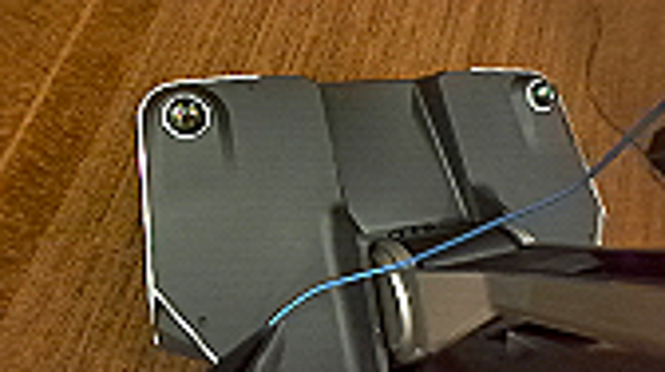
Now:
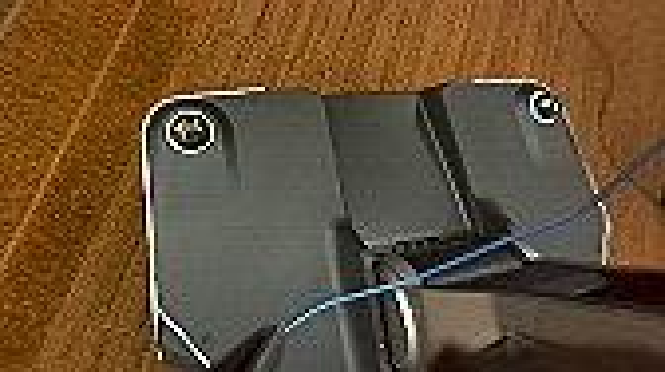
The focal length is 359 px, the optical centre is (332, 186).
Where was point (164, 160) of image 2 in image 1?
[160, 144]
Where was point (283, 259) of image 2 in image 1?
[279, 242]
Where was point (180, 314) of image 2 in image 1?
[176, 296]
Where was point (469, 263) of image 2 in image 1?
[464, 243]
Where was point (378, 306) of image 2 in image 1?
[374, 291]
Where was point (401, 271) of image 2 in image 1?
[397, 254]
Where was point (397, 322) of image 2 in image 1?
[393, 307]
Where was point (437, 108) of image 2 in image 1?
[433, 96]
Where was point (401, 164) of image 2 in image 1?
[398, 151]
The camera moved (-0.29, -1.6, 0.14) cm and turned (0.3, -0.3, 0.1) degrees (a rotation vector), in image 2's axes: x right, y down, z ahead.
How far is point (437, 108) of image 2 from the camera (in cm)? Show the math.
Same point in image 1: (433, 96)
Lens distortion: small
Without the rotation = (433, 96) rotated by (-0.3, 0.3, -0.1) degrees = (435, 98)
Shift in y = 98 - 108 = -10 px
Pixels from centre = 98 - 186 = -88 px
Depth = (focal length * move down - pixels from centre * move ahead) / shift = (359 * (-1.6) - (-88) * 0.14) / (-10) = (-574.4 - (-12.32)) / (-10) = -562.08 / (-10) = 56.2 cm
